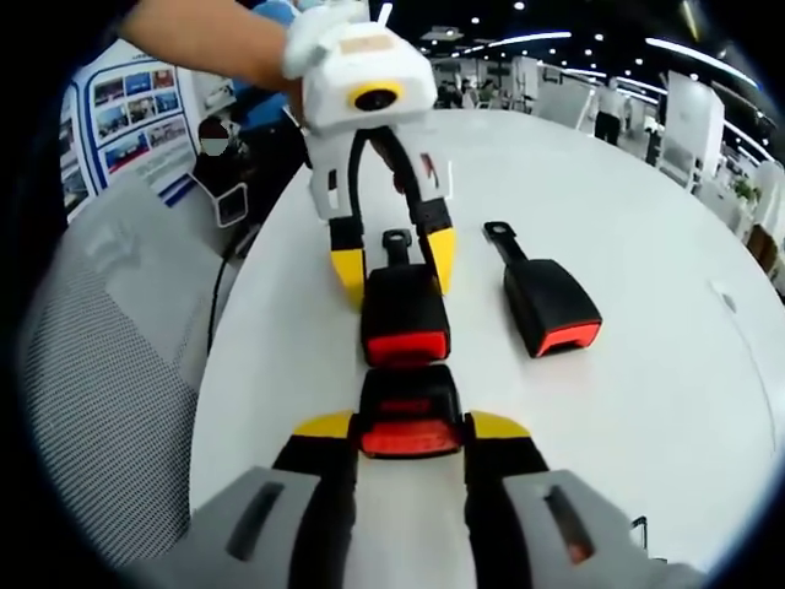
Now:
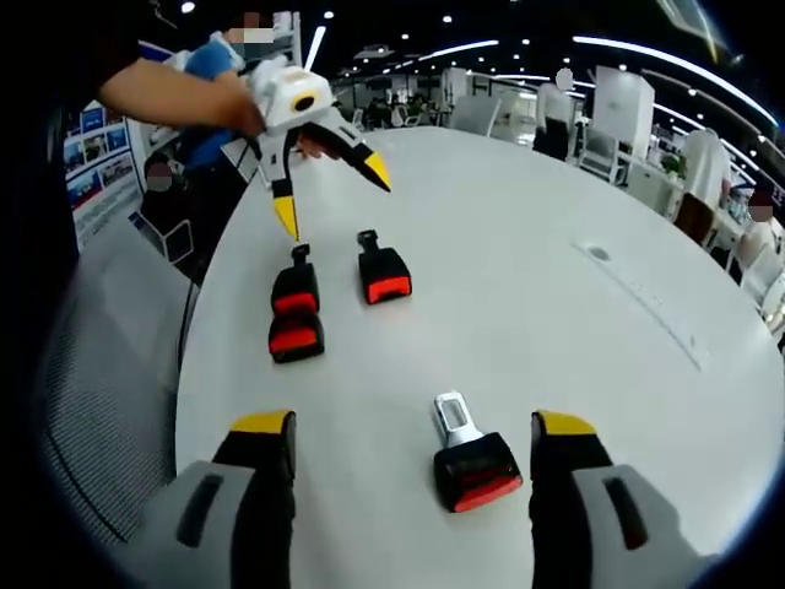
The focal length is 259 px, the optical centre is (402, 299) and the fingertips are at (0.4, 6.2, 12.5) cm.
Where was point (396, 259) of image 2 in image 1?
[580, 292]
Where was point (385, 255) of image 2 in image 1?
[558, 280]
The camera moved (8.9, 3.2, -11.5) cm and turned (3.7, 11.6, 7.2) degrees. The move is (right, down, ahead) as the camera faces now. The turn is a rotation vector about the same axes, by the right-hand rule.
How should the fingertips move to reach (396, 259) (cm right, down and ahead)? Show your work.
Same point in image 1: (580, 292)
Lens distortion: too large to triangulate
Depth by eye ≈ 28.1 cm
Right of the camera = (x - centre x) × depth / focal length = (396 - 402) × 28.1 / 259 = -0.7 cm
Down from the camera = (y - centre y) × depth / focal length = (259 - 299) × 28.1 / 259 = -4.3 cm
From the fingertips = (right, down, depth) - fingertips = (-0.7, -4.3, 28.1) - (0.4, 6.2, 12.5) = (-1.1, -10.5, 15.6) cm
Between the fingers? no
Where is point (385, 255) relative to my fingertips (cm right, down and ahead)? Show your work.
Same point in image 1: (558, 280)
Lens distortion: too large to triangulate
Depth by eye ≈ 29.2 cm
Right of the camera = (x - centre x) × depth / focal length = (385 - 402) × 29.2 / 259 = -1.9 cm
Down from the camera = (y - centre y) × depth / focal length = (255 - 299) × 29.2 / 259 = -5.0 cm
From the fingertips = (right, down, depth) - fingertips = (-1.9, -5.0, 29.2) - (0.4, 6.2, 12.5) = (-2.3, -11.2, 16.7) cm
Between the fingers? no
